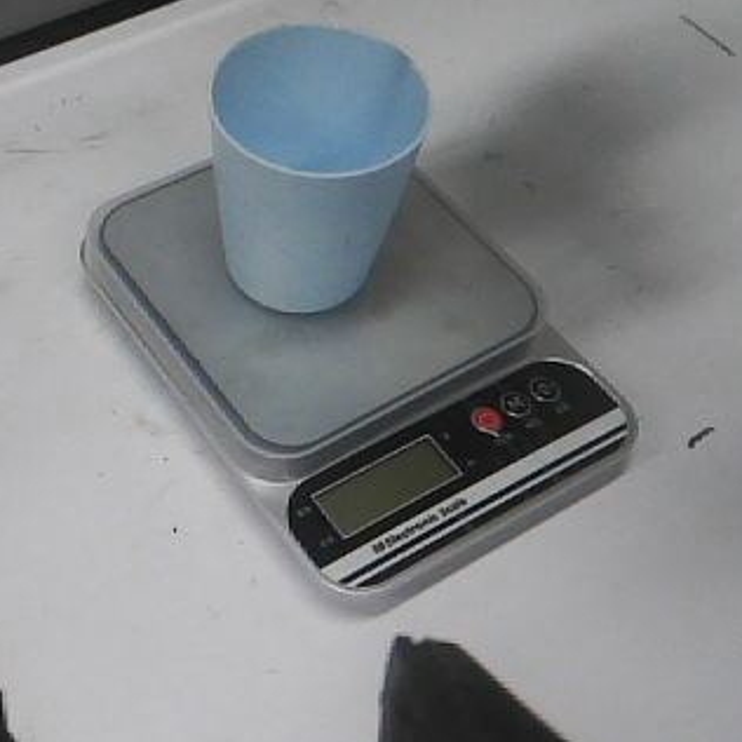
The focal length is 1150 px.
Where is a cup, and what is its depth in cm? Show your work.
Position in the image: (318, 106)
Endpoints: (320, 27), (320, 311)
Size in pixels = 311 - 27 = 284 px
Physical size ≈ 10.0 cm
Depth = focal length · physical size / size in pixels = 1150 · 10.0 / 284 = 40.5 cm
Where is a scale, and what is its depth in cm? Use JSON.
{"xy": [402, 426], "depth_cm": 43.0}
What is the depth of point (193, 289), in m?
0.447
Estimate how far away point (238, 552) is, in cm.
42.5
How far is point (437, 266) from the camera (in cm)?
46.0
